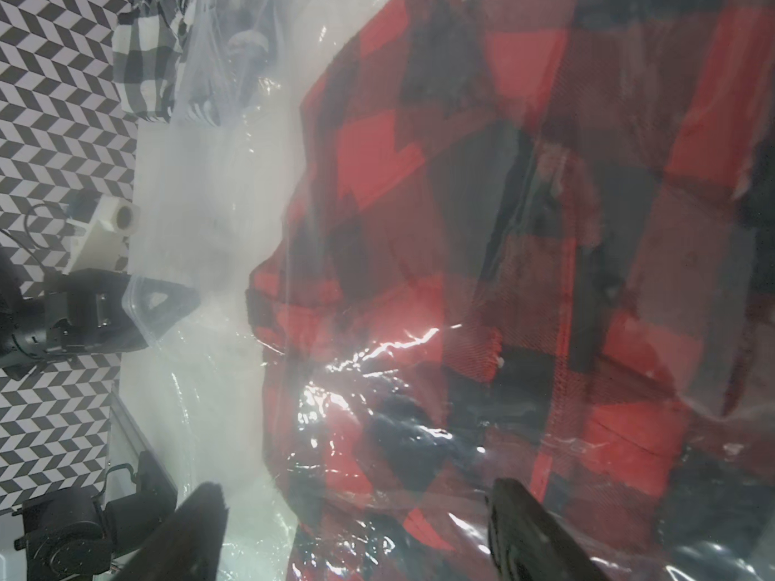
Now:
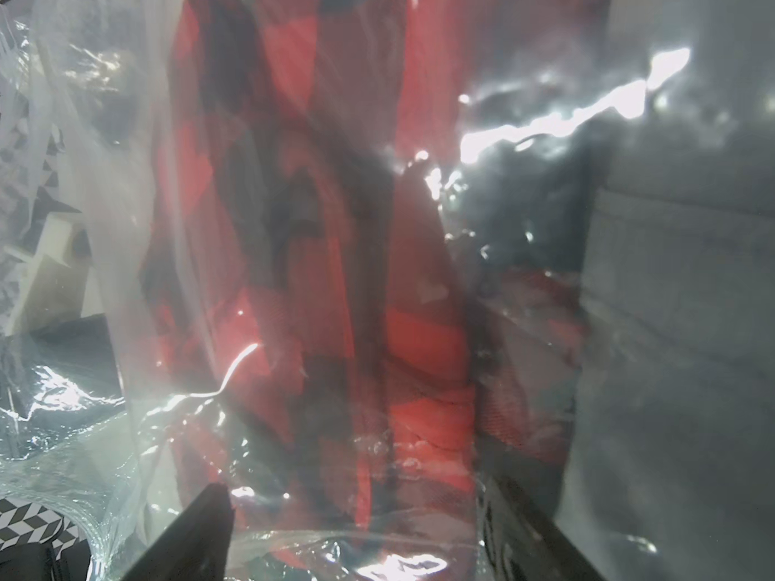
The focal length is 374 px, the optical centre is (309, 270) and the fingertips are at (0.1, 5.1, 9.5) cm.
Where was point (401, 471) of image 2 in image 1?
[588, 469]
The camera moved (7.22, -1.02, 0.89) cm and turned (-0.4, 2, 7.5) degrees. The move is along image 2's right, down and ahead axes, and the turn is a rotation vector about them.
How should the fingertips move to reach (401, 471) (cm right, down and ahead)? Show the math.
In image 1: (588, 469)
Lens distortion: small
Without the rotation = (588, 469) rotated by (0.4, -2, -7.5) degrees = (590, 424)
Parallax in x = 590 - 401 = 189 px
Pixels from centre = 590 - 309 = 281 px
Depth = (focal length · move right - pixels from centre · move ahead) / parallax = (374 · 7.22 - 281 · 0.89) / 189 = (2700.28 - 250.09) / 189 = 2450.19 / 189 = 13.0 cm
Right of the camera ≈ 3.2 cm
Down from the camera ≈ 6.5 cm
Offset = (right, down, depth) - fingertips = (3.2, 6.5, 13.0) - (0.1, 5.1, 9.5) = (3.1, 1.4, 3.5) cm
Is that point where the fingertips would close? no
